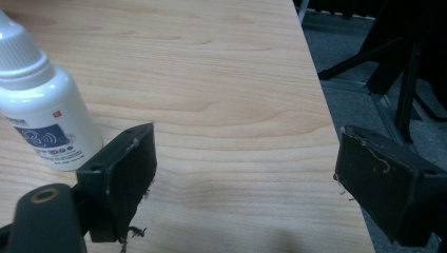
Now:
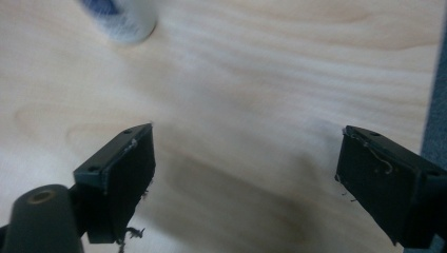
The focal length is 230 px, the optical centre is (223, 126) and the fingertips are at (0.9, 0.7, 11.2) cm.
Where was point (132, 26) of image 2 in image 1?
[77, 154]
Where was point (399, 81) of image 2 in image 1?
[319, 155]
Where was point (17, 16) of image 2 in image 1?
out of view
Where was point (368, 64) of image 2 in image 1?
[291, 147]
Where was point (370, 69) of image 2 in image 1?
[294, 150]
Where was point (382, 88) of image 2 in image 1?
[309, 162]
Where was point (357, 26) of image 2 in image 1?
[273, 122]
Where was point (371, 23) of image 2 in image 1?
[282, 118]
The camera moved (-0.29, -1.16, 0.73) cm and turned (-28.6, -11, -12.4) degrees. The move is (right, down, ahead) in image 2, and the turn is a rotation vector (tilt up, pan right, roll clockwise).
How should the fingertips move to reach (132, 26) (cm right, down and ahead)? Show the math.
In image 1: (77, 154)
Lens distortion: small
Corrected for the turn = (77, 154) rotated by (28.6, 11, 12.4) degrees = (133, 10)
Shift in y = 10 - 26 = -16 px
Pixels from centre = 10 - 126 = -116 px
Depth = (focal length * move down - pixels from centre * move ahead) / shift = (230 * (-1.16) - (-116) * 0.73) / (-16) = (-266.8 - (-84.68)) / (-16) = -182.12 / (-16) = 11.4 cm
Right of the camera = (x - centre x) * depth / focal length = (132 - 223) * 11.4 / 230 = -4.5 cm
Down from the camera = (y - centre y) * depth / focal length = (26 - 126) * 11.4 / 230 = -5.0 cm
From the fingertips = (right, down, depth) - fingertips = (-4.5, -5.0, 11.4) - (0.9, 0.7, 11.2) = (-5.4, -5.7, 0.2) cm
Is that point where the fingertips would close? no
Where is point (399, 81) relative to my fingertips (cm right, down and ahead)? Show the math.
In image 1: (319, 155)
Lens distortion: small
Corrected for the turn = (319, 155) rotated by (28.6, 11, 12.4) degrees = (386, 63)
Shift in y = 63 - 81 = -18 px
Pixels from centre = 63 - 126 = -63 px
Depth = (focal length * move down - pixels from centre * move ahead) / shift = (230 * (-1.16) - (-63) * 0.73) / (-18) = (-266.8 - (-45.99)) / (-18) = -220.81 / (-18) = 12.3 cm
Right of the camera = (x - centre x) * depth / focal length = (399 - 223) * 12.3 / 230 = 9.4 cm
Down from the camera = (y - centre y) * depth / focal length = (81 - 126) * 12.3 / 230 = -2.4 cm
From the fingertips = (right, down, depth) - fingertips = (9.4, -2.4, 12.3) - (0.9, 0.7, 11.2) = (8.5, -3.1, 1.1) cm
Is that point where the fingertips would close? no
